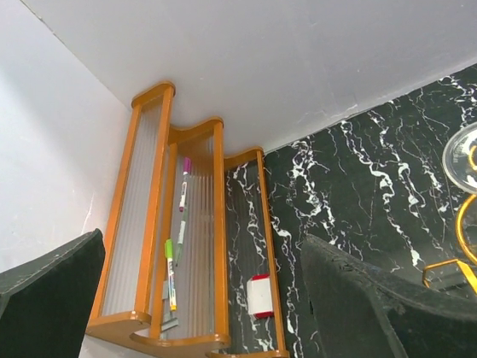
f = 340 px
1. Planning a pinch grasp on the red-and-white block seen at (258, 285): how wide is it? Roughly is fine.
about 5 centimeters
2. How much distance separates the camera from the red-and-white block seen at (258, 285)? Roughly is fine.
about 64 centimeters
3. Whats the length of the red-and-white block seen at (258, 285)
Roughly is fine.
about 8 centimeters
